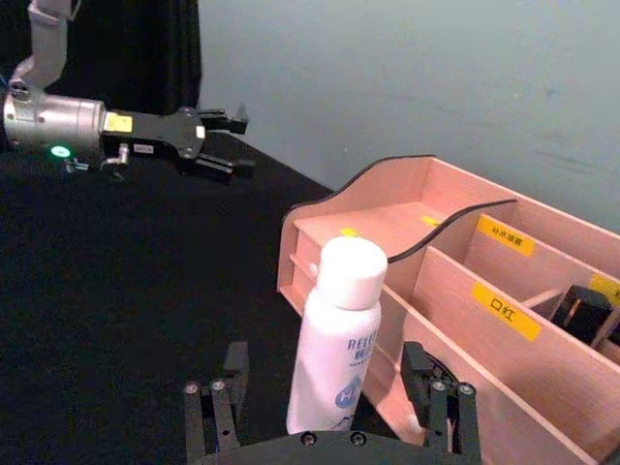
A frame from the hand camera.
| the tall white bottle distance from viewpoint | 19.7 cm |
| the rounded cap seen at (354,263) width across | 3.2 cm |
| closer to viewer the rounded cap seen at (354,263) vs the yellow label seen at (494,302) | the rounded cap |
